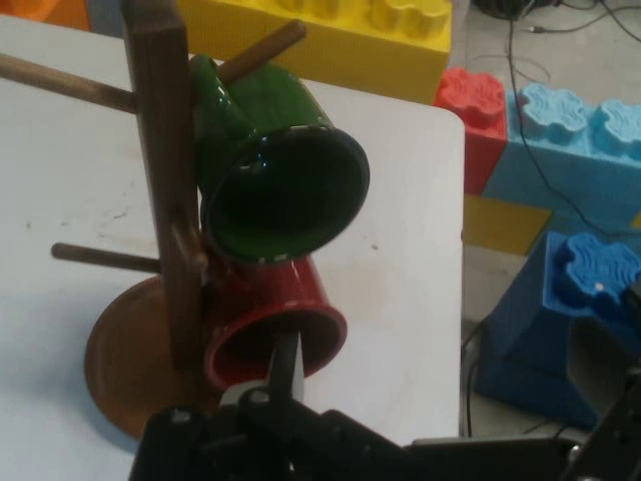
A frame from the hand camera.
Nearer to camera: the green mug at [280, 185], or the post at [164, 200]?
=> the post
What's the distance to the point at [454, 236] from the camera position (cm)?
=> 58.7 cm
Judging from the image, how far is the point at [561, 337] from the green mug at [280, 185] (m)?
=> 0.672 m
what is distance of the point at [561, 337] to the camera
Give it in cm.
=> 88.6 cm
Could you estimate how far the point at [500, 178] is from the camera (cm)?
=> 113.1 cm
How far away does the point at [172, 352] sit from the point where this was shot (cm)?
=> 43.3 cm
